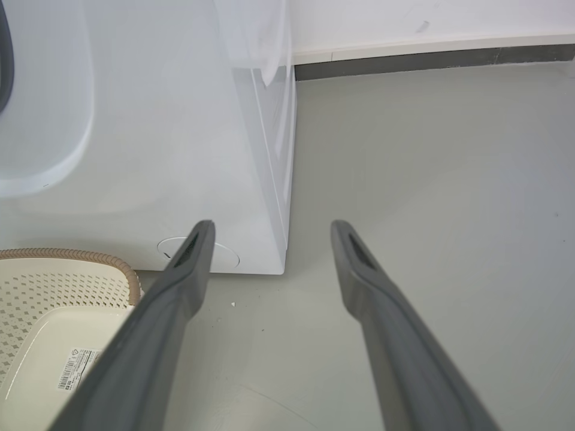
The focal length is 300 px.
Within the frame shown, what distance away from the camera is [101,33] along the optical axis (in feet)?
0.546

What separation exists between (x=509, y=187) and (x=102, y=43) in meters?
0.620

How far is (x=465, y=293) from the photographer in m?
0.434

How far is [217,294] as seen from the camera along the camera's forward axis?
1.546 ft

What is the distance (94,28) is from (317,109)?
2.028 feet

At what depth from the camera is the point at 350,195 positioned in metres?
0.563

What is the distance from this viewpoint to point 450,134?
624 millimetres

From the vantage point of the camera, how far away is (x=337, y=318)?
0.432m

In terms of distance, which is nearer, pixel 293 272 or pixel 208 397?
pixel 208 397

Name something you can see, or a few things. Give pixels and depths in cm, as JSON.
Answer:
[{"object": "porthole", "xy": [3, 78], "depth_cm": 21.2}]

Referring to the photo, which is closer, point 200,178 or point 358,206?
point 200,178

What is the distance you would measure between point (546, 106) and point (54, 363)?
1044mm

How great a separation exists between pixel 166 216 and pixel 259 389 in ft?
0.847

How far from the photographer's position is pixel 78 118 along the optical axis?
24.0cm

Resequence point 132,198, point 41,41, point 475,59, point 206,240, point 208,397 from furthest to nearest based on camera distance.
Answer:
1. point 475,59
2. point 208,397
3. point 132,198
4. point 41,41
5. point 206,240

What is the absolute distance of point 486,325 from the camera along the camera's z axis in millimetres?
406

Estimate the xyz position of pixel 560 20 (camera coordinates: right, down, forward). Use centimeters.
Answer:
(62.0, -44.2, 65.9)

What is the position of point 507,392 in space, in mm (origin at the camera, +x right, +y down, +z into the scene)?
(264, 214, 360)
